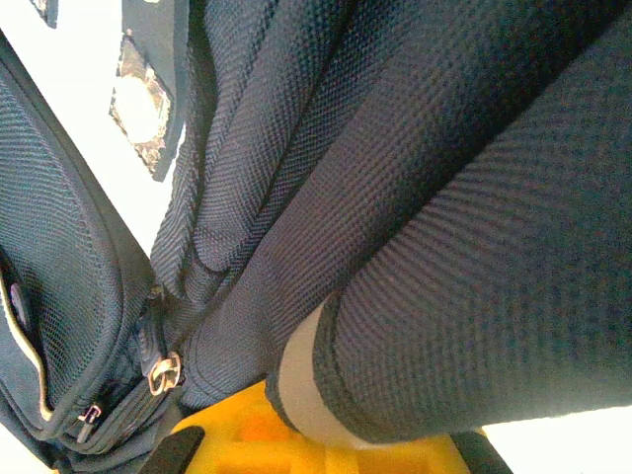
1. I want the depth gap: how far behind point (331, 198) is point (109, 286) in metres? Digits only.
0.058
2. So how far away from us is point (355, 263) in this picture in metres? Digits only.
0.064
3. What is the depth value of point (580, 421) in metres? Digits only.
0.089
